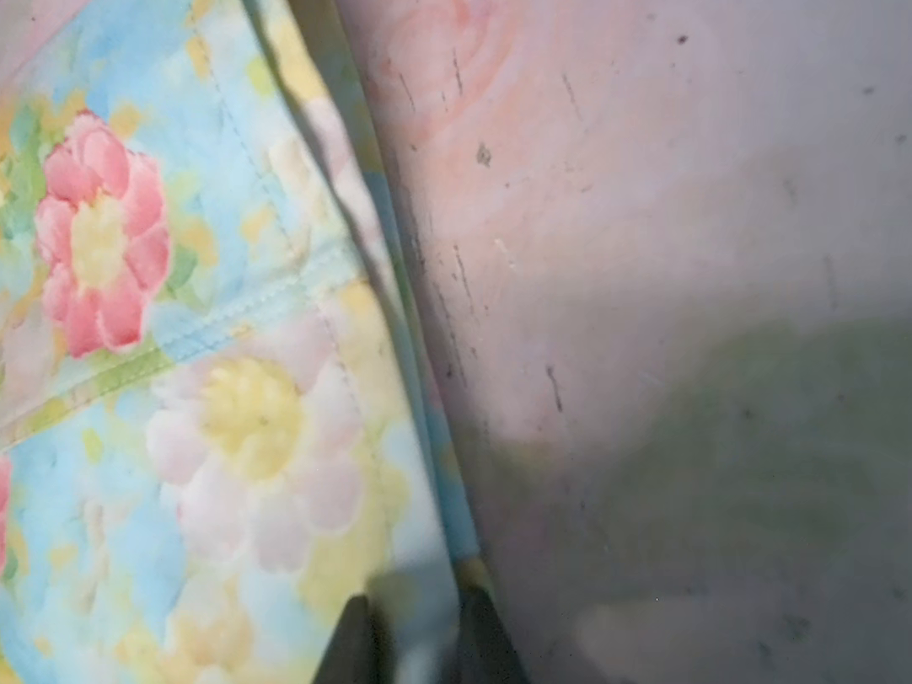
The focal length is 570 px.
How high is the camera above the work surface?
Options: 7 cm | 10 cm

10 cm

